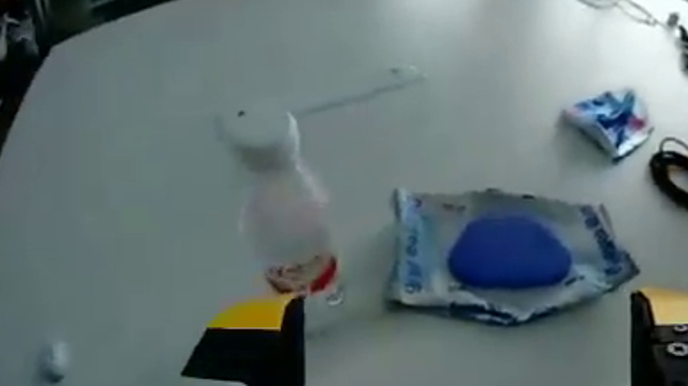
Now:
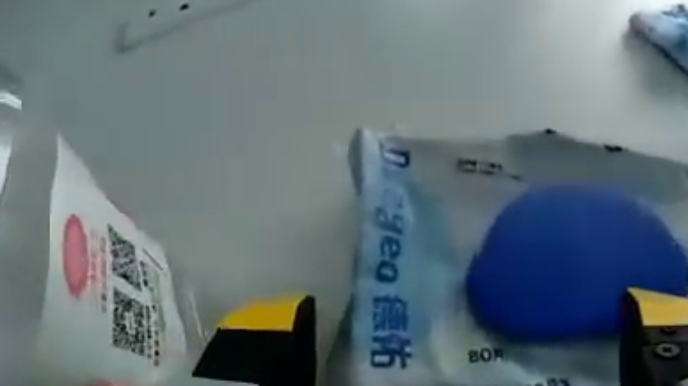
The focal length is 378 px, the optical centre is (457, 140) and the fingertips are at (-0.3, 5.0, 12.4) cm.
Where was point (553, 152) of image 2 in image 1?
[494, 199]
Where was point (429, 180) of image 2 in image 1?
[430, 213]
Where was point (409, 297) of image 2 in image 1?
[421, 263]
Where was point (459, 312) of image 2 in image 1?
[445, 270]
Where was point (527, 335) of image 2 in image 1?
[477, 283]
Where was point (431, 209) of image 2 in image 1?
[431, 226]
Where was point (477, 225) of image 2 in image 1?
[453, 234]
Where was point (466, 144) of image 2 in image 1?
[448, 196]
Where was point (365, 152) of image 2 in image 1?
[400, 199]
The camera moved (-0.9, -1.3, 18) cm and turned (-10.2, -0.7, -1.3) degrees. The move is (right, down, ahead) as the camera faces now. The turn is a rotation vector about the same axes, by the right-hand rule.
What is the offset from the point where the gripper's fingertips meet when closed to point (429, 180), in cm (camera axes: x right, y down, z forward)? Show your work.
Same point in image 1: (430, 213)
Lens distortion: small
Corrected for the turn = (430, 213) rotated by (10.2, 0.7, 1.3) degrees = (434, 144)
Shift in y = 144 − 180 = -36 px
Pixels from centre = 144 − 140 = 4 px
Depth = (focal length × move down − pixels from centre × move ahead) / shift = (378 × (-1.3) − 4 × 18) / (-36) = (-491.4 − 72) / (-36) = -563.4 / (-36) = 15.6 cm
Right of the camera = (x − centre x) × depth / focal length = (429 − 457) × 15.6 / 378 = -1.2 cm
Down from the camera = (y − centre y) × depth / focal length = (180 − 140) × 15.6 / 378 = 1.7 cm
Offset = (right, down, depth) − fingertips = (-1.2, 1.7, 15.6) − (-0.3, 5.0, 12.4) = (-0.9, -3.3, 3.2) cm
Between the fingers? no
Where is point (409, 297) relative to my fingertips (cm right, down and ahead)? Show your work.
Same point in image 1: (421, 263)
Lens distortion: small
Corrected for the turn = (421, 263) rotated by (10.2, 0.7, 1.3) degrees = (425, 191)
Shift in y = 191 − 297 = -106 px
Pixels from centre = 191 − 140 = 51 px
Depth = (focal length × move down − pixels from centre × move ahead) / shift = (378 × (-1.3) − 51 × 18) / (-106) = (-491.4 − 918) / (-106) = -1409.4 / (-106) = 13.3 cm
Right of the camera ≈ -1.8 cm
Down from the camera ≈ 5.9 cm
Offset = (right, down, depth) − fingertips = (-1.8, 5.9, 13.3) − (-0.3, 5.0, 12.4) = (-1.5, 0.9, 0.9) cm
Between the fingers? maybe
